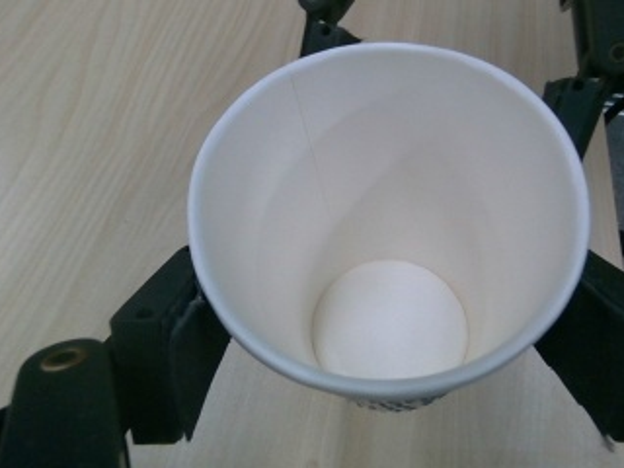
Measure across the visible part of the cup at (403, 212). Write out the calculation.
Real span ≈ 6.7 cm
Edges: (211, 300), (568, 138)
Span in the image = √((568 − 211)² + (300 − 138)²) = 392 px
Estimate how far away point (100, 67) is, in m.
0.289
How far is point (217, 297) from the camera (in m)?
0.071
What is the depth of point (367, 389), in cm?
5.7
